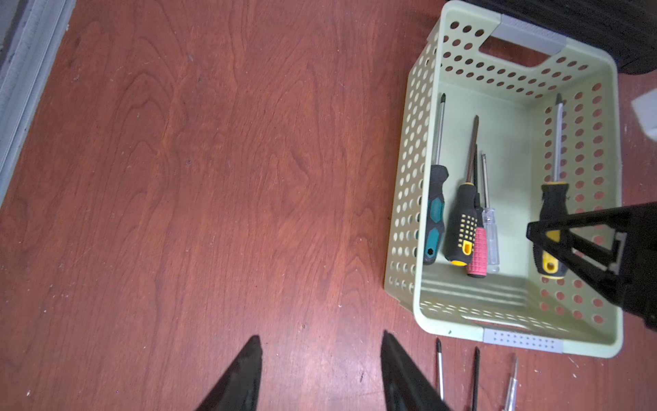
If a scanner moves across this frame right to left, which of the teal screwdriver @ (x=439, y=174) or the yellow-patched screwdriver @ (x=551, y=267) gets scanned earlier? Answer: the yellow-patched screwdriver
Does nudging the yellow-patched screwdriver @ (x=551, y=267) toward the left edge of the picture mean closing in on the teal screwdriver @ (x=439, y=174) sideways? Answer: yes
